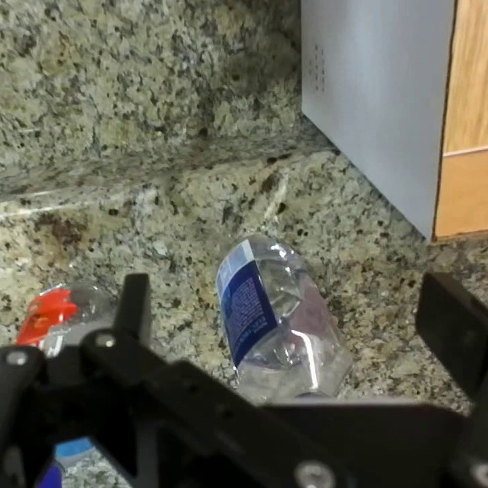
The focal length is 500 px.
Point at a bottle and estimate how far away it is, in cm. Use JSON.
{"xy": [287, 344], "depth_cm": 29.1}
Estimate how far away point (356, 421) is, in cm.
9.2
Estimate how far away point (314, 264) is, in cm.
41.8
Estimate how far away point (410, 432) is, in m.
0.089
